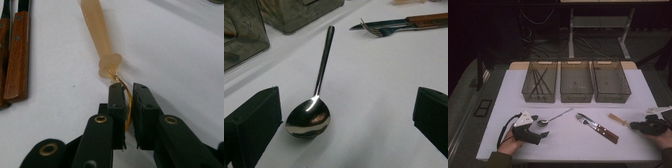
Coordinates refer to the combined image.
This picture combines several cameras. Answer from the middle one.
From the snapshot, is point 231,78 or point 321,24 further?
point 321,24

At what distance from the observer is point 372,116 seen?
150 millimetres

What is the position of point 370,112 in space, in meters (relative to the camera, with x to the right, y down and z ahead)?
(0.035, 0.028, 0.152)

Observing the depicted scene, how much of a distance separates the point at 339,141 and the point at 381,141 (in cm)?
3.7

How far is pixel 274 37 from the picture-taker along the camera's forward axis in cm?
21.9

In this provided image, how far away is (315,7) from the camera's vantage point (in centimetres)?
23.6

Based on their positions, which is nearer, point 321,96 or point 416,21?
point 321,96

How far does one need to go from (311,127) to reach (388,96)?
91mm

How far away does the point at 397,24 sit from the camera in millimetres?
258

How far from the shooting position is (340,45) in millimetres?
217

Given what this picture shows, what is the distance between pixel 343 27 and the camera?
0.813 ft

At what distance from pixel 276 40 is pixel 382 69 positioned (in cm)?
15.0

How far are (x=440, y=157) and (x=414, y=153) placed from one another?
2.2 cm

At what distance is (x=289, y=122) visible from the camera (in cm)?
12.2

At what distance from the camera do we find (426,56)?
21.5 centimetres

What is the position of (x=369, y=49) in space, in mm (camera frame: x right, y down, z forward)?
(47, -49, 216)

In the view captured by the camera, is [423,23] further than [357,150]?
Yes
